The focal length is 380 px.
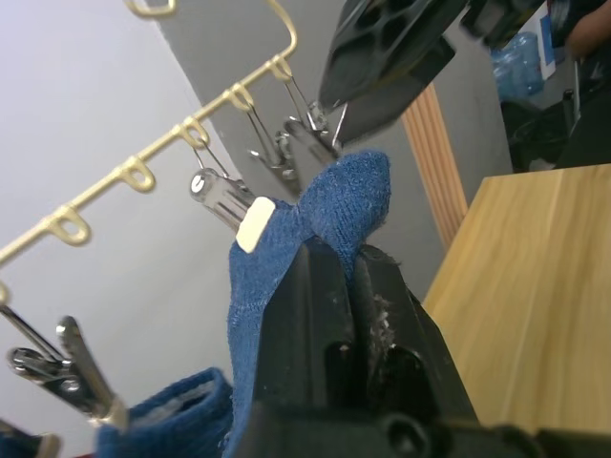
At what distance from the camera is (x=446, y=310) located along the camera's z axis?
0.36 metres

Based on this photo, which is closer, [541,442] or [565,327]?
[541,442]

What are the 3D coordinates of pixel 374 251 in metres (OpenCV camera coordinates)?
(0.016, 0.005, 0.085)

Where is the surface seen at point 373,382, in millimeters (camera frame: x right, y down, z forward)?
(12, 26, 63)

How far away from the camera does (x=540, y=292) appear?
0.33m

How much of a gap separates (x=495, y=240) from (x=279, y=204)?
13.93 inches

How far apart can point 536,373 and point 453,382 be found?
10.69 inches

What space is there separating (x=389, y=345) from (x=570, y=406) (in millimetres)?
267

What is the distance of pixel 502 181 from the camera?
18.90 inches

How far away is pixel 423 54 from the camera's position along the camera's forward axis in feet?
0.41

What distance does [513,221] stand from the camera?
0.42 m

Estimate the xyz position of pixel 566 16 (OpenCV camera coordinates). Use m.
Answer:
(0.616, -0.493, 0.856)

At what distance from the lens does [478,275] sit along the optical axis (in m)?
0.37

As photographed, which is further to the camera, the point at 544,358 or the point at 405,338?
the point at 544,358

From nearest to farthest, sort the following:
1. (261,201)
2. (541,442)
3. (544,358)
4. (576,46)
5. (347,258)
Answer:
(541,442), (347,258), (261,201), (544,358), (576,46)

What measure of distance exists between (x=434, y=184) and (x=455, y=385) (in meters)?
0.43

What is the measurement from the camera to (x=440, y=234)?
1.608ft

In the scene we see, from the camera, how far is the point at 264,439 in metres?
0.05

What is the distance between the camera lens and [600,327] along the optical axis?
0.28 m

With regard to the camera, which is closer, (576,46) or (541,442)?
(541,442)

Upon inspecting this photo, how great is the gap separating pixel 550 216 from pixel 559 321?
0.477ft

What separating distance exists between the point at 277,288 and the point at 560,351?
298mm

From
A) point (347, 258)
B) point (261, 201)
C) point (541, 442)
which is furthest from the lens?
point (261, 201)
